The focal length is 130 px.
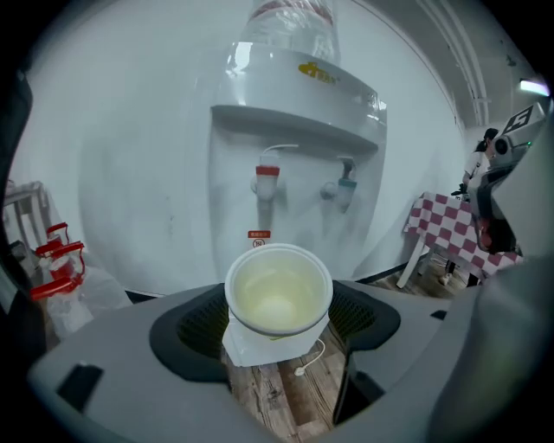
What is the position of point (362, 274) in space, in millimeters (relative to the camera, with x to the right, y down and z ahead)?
(566, 360, 754)

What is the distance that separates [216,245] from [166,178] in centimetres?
11.6

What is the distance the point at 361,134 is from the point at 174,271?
0.371 m

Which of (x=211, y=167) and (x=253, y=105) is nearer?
(x=253, y=105)

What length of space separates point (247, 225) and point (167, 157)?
0.142 metres

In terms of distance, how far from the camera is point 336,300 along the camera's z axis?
72mm

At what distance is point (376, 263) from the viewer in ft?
2.493

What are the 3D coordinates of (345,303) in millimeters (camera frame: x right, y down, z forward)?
(40, 48, 64)

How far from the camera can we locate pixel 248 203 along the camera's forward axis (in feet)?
0.565

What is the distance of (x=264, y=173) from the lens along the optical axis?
12.0cm

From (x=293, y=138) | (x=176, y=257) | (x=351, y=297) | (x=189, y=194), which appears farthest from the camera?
(x=176, y=257)

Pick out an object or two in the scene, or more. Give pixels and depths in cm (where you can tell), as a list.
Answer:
- white water dispenser [285,146]
- cup [280,298]: 8.9 cm
- red tap [267,180]: 12.2 cm
- blue tap [344,187]: 15.4 cm

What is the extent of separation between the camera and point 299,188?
0.604 ft

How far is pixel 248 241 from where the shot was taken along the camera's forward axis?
0.190m

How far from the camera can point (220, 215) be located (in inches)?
6.53

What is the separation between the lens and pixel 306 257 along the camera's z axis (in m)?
0.090

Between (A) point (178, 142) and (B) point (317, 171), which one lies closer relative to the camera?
(A) point (178, 142)

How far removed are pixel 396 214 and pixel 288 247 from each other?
0.910 meters
